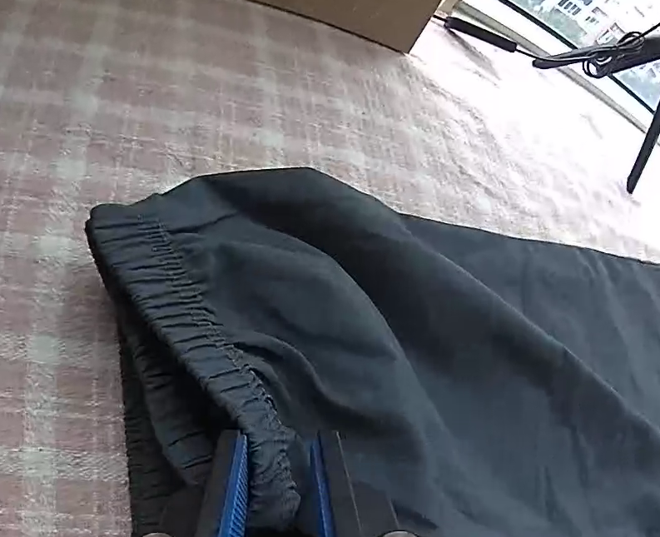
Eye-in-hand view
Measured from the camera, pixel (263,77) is 280 millimetres away.
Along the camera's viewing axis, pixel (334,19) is 334 millimetres out.
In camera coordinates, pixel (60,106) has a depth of 207 millimetres.
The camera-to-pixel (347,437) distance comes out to 175 millimetres.
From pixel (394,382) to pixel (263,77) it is 189 millimetres.
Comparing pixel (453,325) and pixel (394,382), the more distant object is pixel (453,325).
